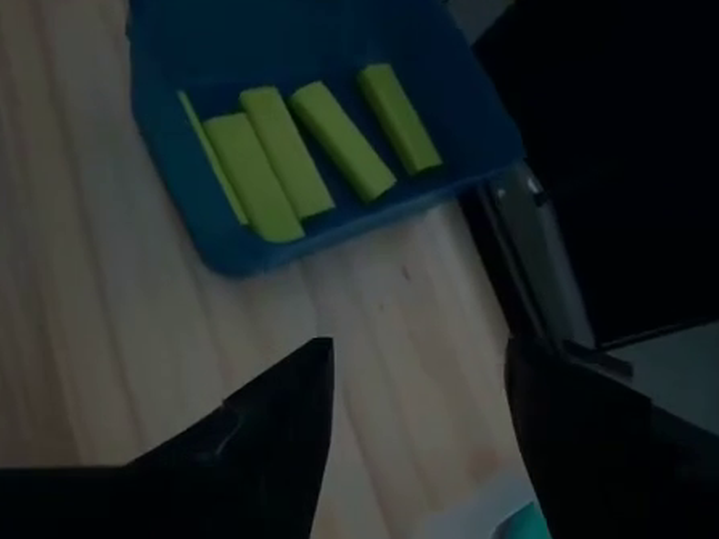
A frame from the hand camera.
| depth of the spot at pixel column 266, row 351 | 25cm |
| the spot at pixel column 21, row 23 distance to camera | 25cm |
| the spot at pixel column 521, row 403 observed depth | 9cm |
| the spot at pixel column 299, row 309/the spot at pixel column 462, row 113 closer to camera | the spot at pixel column 299, row 309 |
